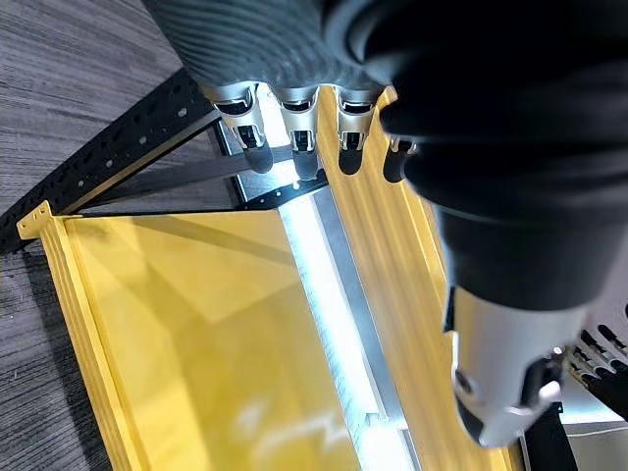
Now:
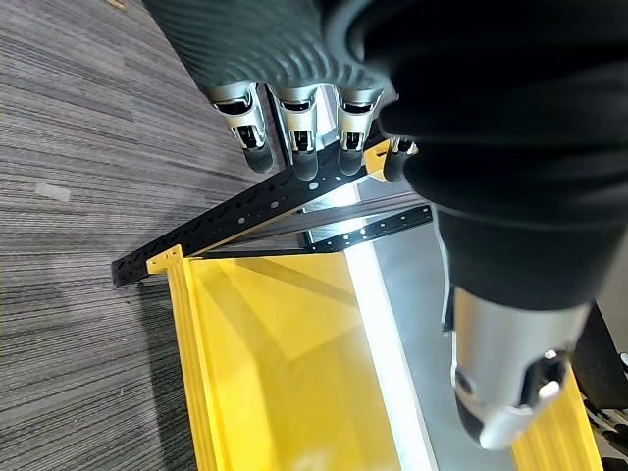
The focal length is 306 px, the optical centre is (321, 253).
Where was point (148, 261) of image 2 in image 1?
[18, 224]
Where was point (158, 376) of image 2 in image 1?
[62, 354]
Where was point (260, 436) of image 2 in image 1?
[176, 404]
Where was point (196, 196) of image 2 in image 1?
hidden
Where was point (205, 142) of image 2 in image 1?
[101, 84]
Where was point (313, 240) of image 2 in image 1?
[247, 199]
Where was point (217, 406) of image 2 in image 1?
[116, 380]
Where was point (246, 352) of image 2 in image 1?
[153, 320]
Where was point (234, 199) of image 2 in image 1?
[99, 137]
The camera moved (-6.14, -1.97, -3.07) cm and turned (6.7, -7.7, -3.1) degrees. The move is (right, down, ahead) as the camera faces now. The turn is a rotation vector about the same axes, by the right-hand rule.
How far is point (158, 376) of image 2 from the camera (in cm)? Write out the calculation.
In image 1: (62, 354)
Lens distortion: small
Without the rotation = (62, 354) rotated by (-6.7, 7.7, 3.1) degrees = (112, 371)
Shift in x = 112 - 158 = -46 px
Pixels from centre = 112 - 321 = -209 px
Depth = (focal length * move right - pixels from centre * move ahead) / shift = (306 * (-6.14) - (-209) * (-3.07)) / (-46) = (-1878.84 - 641.63) / (-46) = -2520.47 / (-46) = 54.8 cm
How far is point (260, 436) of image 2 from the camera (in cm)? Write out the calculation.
In image 1: (176, 404)
Lens distortion: small
Without the rotation = (176, 404) rotated by (-6.7, 7.7, 3.1) degrees = (207, 434)
Shift in x = 207 - 260 = -53 px
Pixels from centre = 207 - 321 = -114 px
Depth = (focal length * move right - pixels from centre * move ahead) / shift = (306 * (-6.14) - (-114) * (-3.07)) / (-53) = (-1878.84 - 349.98) / (-53) = -2228.82 / (-53) = 42.1 cm
